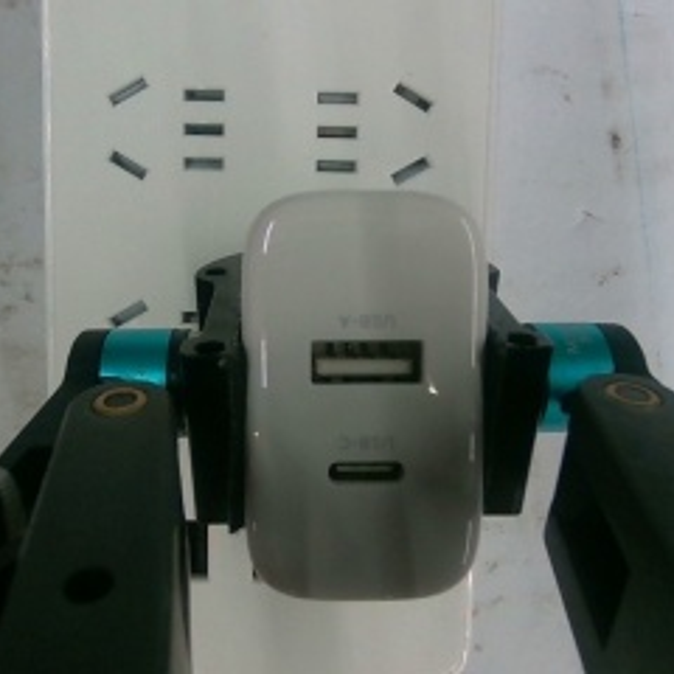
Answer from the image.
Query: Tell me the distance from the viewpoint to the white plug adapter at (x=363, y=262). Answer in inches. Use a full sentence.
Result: The camera sees the white plug adapter at (x=363, y=262) at a depth of 3.1 in.
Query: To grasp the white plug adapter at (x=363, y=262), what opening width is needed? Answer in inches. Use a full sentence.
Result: The span of the white plug adapter at (x=363, y=262) from edge to edge is 1.2 in.
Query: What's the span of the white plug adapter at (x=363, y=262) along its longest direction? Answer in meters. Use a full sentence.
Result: From one end to the other, the white plug adapter at (x=363, y=262) is roughly 0.054 m.
